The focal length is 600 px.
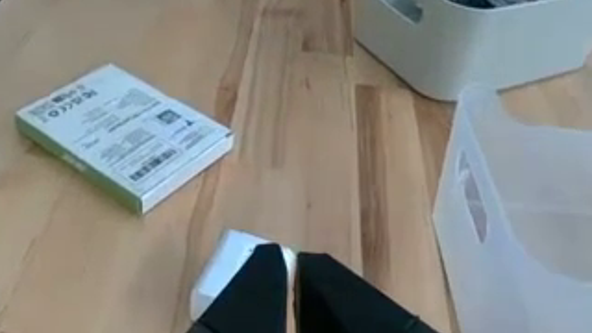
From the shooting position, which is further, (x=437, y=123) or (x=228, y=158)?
(x=437, y=123)

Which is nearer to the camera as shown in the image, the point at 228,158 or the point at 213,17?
the point at 228,158

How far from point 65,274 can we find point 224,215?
9.6cm

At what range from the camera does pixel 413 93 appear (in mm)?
480

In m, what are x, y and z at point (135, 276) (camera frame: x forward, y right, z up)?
(0.309, -0.084, -0.058)

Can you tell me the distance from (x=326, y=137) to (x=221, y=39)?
0.487 ft

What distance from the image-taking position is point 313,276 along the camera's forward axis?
0.301 feet

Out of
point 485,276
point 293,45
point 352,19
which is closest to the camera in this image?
point 485,276

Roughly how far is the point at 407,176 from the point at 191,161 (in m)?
0.141

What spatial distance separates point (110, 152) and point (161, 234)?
6.4 cm

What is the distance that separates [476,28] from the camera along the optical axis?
1.403 ft

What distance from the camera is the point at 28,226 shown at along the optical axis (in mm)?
324

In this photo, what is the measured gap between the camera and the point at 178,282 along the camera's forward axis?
311mm

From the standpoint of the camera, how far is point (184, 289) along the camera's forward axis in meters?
0.308

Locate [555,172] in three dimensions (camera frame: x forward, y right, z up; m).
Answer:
(0.386, 0.158, -0.004)

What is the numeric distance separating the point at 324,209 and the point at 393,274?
5.8 centimetres

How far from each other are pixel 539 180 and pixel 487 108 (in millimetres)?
77

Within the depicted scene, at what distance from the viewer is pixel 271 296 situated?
8.2 centimetres

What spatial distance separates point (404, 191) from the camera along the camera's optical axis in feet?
1.282

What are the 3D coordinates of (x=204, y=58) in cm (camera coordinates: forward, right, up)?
(48.4, -7.5, 8.8)

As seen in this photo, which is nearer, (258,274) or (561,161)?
(258,274)

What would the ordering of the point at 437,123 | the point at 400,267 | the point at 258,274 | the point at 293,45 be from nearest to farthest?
the point at 258,274
the point at 400,267
the point at 437,123
the point at 293,45

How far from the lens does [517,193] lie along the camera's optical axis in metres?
0.393
